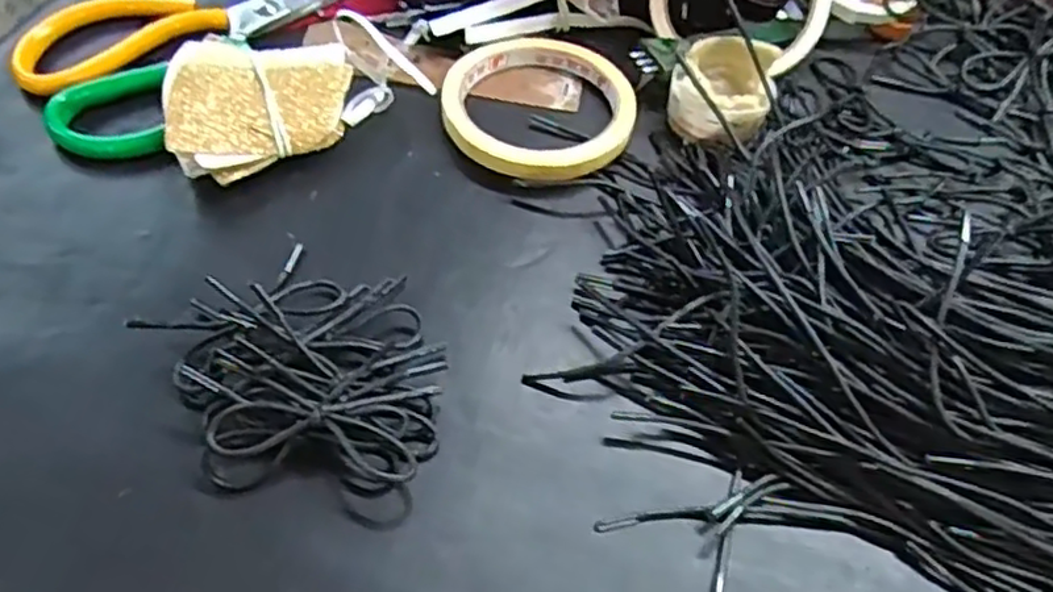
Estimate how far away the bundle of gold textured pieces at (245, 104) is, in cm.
36.5
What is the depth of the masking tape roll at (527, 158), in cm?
39.3
